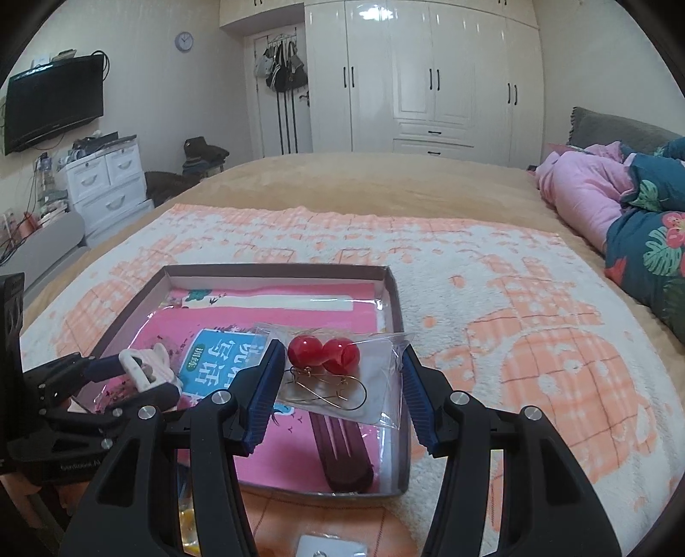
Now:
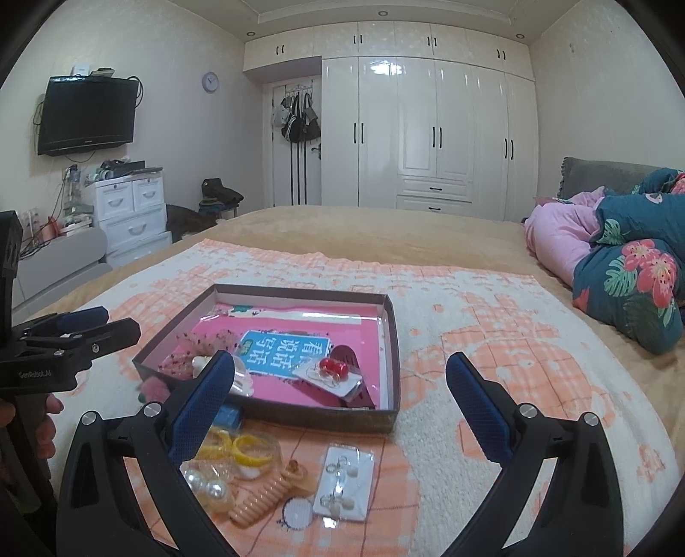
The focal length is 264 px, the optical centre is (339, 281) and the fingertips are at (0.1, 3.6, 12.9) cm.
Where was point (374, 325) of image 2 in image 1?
[371, 312]
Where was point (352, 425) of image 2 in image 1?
[335, 501]
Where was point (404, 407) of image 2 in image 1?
[415, 457]
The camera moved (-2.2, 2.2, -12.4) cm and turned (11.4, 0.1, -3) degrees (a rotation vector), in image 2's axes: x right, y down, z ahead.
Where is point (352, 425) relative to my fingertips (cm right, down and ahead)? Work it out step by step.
Match in image 1: (335, 501)
Lens distortion: too large to triangulate
Depth ≈ 21.4 cm
Right of the camera ≈ 1.1 cm
Down from the camera ≈ 13.1 cm
Offset = (right, down, depth) − fingertips = (1.1, 13.1, 21.4) − (0.1, 3.6, 12.9) = (1.0, 9.5, 8.5) cm
Between the fingers? no
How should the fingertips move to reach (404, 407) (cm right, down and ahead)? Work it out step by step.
Match in image 1: (415, 457)
Lens distortion: too large to triangulate
Depth ≈ 24.5 cm
Right of the camera ≈ 6.8 cm
Down from the camera ≈ 13.0 cm
Offset = (right, down, depth) − fingertips = (6.8, 13.0, 24.5) − (0.1, 3.6, 12.9) = (6.7, 9.4, 11.6) cm
Between the fingers? no
